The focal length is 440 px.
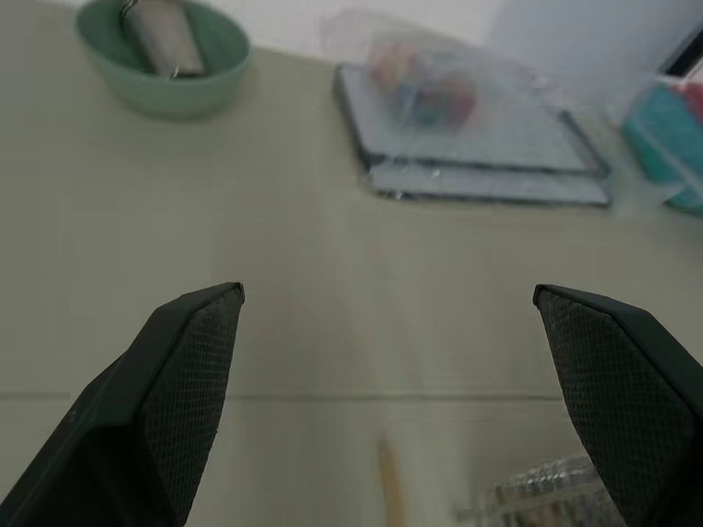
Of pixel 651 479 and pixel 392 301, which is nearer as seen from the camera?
pixel 651 479

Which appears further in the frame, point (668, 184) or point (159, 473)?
point (668, 184)

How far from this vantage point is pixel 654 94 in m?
0.525

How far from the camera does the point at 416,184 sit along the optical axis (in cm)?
37.9

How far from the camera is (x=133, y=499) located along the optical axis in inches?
2.41

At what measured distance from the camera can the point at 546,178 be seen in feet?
1.425

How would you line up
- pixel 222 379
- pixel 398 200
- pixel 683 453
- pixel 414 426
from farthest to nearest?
pixel 398 200, pixel 414 426, pixel 222 379, pixel 683 453

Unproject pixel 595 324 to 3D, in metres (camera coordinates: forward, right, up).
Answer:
(0.078, 0.045, -0.011)

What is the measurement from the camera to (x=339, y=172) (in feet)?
1.225

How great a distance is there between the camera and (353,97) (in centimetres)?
41.7

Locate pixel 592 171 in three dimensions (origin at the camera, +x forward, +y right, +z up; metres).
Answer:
(0.461, 0.259, 0.099)

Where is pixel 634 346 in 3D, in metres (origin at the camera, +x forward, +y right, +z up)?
(0.068, 0.045, -0.013)

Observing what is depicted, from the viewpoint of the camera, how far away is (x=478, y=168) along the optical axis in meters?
0.408

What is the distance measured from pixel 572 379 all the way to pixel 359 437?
0.183 m

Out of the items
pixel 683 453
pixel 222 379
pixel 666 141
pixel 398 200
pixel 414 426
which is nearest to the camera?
pixel 683 453

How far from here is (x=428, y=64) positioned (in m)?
0.426

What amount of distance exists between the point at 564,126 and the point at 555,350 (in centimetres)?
47.8

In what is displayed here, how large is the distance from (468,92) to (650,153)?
0.231 metres

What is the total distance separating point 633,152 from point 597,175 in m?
0.096

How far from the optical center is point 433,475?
0.247 m

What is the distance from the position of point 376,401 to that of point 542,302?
0.598ft

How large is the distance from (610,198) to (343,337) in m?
0.343

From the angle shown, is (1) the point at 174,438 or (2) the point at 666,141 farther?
(2) the point at 666,141
